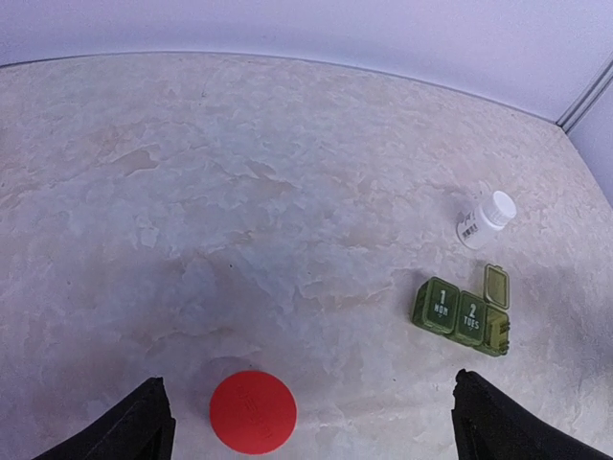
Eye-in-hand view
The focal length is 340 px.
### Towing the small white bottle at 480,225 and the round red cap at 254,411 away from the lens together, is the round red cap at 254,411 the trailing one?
yes

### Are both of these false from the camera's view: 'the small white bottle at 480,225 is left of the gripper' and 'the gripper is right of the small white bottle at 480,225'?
yes

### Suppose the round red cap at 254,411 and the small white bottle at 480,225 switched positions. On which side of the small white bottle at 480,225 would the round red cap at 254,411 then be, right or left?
right

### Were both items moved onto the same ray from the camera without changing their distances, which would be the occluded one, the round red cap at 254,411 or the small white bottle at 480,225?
the small white bottle

